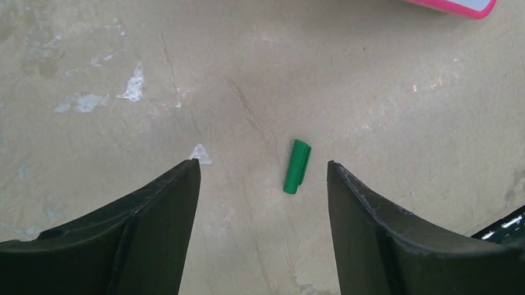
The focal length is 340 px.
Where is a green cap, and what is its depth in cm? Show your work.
Location: (296, 167)
Edges: (289, 194), (303, 142)
Apparent span = sqrt((303 - 289)^2 + (194 - 142)^2) = 54 px
Actual span: about 4.2 cm
Distance from the camera = focal length * actual span / apparent span = 340 * 4.2 / 54 = 26.4 cm
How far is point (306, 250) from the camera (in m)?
0.28
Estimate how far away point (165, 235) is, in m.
0.10
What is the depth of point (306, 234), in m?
0.27
